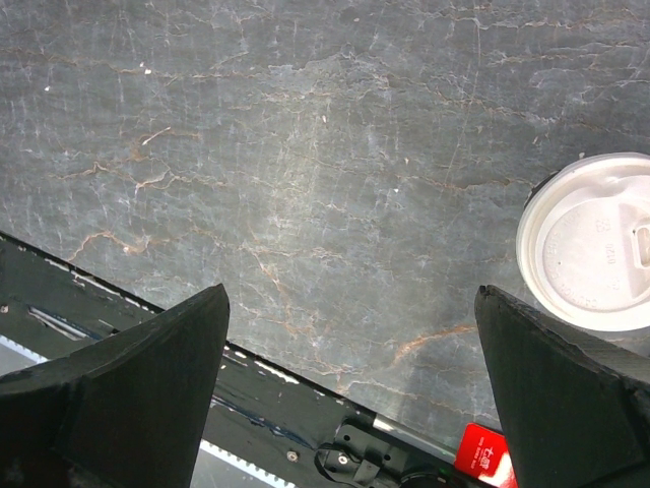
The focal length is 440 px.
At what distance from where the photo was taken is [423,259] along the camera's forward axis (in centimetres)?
34.8

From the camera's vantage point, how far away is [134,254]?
43.5 centimetres

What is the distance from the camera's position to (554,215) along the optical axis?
0.668 ft

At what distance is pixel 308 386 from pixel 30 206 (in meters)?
0.33

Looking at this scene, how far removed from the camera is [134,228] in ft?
1.40

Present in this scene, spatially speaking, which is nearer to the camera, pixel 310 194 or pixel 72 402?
pixel 72 402

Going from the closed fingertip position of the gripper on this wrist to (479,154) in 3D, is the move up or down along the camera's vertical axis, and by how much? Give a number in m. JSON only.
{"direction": "up", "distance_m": 0.084}

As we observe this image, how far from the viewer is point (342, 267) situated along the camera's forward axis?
0.37 meters

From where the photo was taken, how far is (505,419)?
0.388ft

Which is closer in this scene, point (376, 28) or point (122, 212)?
point (376, 28)

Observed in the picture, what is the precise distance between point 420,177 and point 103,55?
295mm

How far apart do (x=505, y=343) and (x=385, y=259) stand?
0.792 feet

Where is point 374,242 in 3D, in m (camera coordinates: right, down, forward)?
(0.041, -0.001, 0.357)

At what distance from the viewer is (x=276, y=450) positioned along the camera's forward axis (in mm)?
433

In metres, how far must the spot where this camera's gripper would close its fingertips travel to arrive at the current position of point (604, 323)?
0.15

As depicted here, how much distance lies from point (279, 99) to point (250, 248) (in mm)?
130

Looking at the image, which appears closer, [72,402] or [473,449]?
[72,402]

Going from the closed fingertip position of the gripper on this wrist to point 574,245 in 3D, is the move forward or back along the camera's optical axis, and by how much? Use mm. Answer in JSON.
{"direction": "forward", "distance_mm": 55}

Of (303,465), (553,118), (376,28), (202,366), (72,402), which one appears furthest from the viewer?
(303,465)

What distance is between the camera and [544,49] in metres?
0.29

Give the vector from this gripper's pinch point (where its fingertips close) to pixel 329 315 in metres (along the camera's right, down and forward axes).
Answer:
(-0.004, 0.045, 0.236)

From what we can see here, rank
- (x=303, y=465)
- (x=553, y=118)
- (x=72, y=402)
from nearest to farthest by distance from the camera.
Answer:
(x=72, y=402)
(x=553, y=118)
(x=303, y=465)

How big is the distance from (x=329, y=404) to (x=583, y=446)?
1.152 ft

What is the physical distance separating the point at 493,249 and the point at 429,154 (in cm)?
8.8

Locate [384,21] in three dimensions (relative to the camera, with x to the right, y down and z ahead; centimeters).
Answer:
(4.4, -16.1, 31.6)

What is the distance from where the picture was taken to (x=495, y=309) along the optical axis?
0.13m

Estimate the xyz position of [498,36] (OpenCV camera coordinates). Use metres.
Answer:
(0.120, -0.144, 0.295)
